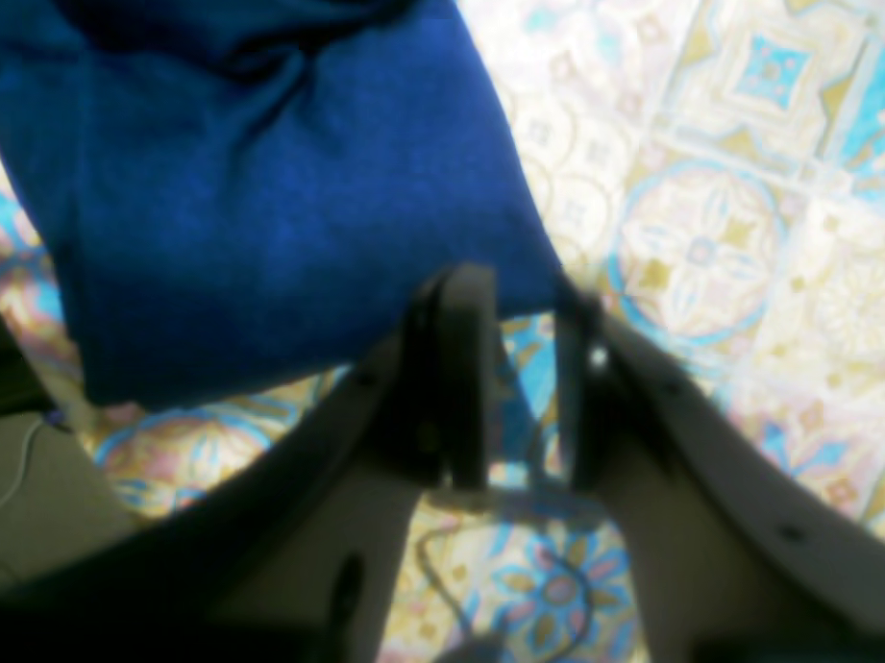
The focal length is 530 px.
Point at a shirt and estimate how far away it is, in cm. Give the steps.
Pixel: (264, 200)
Edges: (27, 211), (491, 84)
Apparent size = √((491 - 27)² + (211 - 84)²) = 481 px
Actual size ≈ 17.4 cm
Depth = focal length × actual size / apparent size = 530 × 17.4 / 481 = 19.2 cm
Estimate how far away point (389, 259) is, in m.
0.20
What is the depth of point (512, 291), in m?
0.20
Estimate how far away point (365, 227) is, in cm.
19.6
